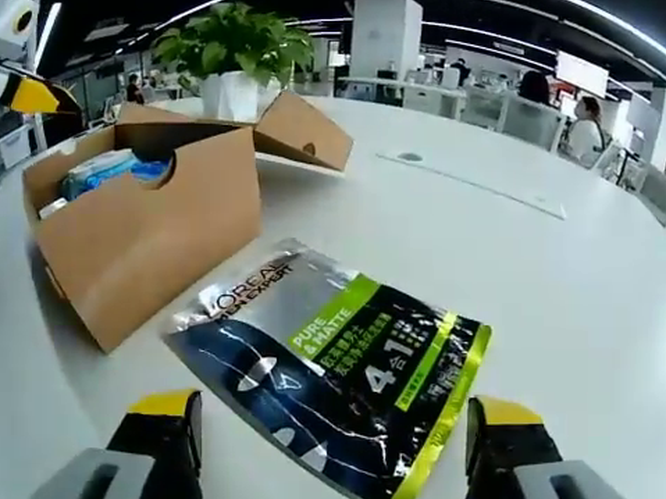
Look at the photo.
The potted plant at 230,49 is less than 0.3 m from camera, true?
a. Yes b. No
b
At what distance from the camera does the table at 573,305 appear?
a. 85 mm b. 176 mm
b
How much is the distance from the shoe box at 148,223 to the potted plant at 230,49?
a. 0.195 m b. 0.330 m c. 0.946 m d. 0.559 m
d
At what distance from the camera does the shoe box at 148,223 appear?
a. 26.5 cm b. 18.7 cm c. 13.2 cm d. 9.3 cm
c
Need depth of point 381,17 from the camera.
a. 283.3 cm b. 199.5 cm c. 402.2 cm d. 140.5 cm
c
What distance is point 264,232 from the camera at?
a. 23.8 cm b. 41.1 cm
a
